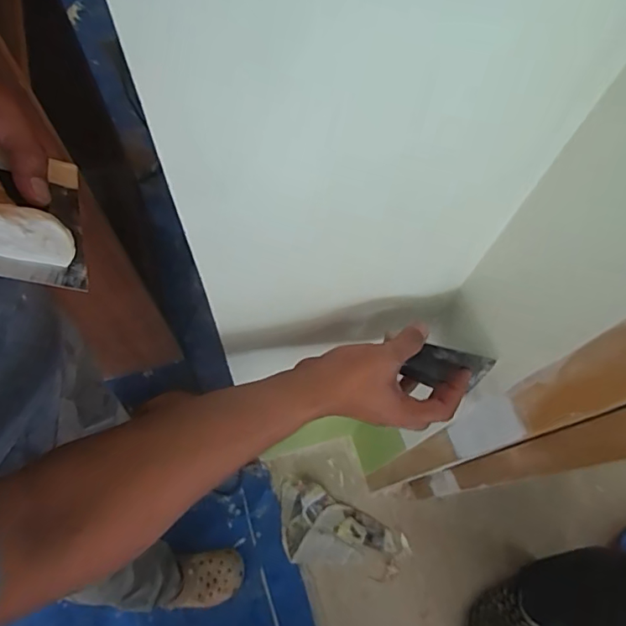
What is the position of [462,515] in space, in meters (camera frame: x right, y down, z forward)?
(0.370, 0.506, 1.302)

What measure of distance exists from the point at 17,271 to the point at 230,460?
0.199m

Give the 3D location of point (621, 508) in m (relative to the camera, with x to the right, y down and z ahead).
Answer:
(0.769, 0.488, 1.332)

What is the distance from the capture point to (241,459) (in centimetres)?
38.3

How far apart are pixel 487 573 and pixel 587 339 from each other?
1.065 metres

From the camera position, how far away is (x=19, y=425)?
1.383 feet

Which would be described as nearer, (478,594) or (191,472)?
(191,472)

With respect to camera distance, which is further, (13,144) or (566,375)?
(566,375)

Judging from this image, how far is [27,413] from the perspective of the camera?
42.8cm

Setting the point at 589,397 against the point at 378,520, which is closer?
the point at 589,397

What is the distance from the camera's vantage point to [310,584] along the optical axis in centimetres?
118.8

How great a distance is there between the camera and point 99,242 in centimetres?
79.2

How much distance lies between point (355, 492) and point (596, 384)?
100.5cm

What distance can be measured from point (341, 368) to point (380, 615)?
0.999 meters

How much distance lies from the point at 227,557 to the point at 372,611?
35.4cm

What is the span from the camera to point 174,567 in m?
1.106

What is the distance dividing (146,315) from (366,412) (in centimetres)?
75.1

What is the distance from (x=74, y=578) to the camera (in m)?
0.309

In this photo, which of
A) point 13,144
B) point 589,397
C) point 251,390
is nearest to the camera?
point 13,144

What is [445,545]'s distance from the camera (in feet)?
4.136

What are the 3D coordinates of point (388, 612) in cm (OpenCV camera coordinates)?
(16.9, 68.3, 118.5)

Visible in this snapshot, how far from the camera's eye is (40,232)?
0.284 meters

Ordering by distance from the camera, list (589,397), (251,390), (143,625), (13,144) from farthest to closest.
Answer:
1. (143,625)
2. (251,390)
3. (589,397)
4. (13,144)
